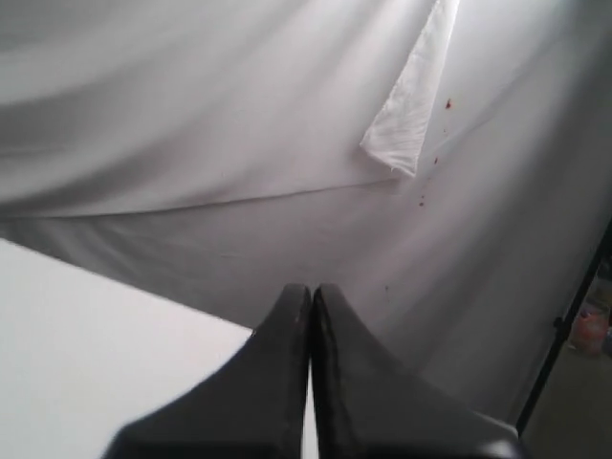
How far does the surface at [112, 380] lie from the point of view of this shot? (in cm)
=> 60.1 centimetres
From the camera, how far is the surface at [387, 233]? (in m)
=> 1.208 metres
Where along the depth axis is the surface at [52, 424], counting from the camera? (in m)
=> 0.521 metres
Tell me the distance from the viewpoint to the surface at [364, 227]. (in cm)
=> 120.9 centimetres
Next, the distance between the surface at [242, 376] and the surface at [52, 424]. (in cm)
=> 56.3 centimetres
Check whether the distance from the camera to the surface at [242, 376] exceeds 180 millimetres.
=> nope
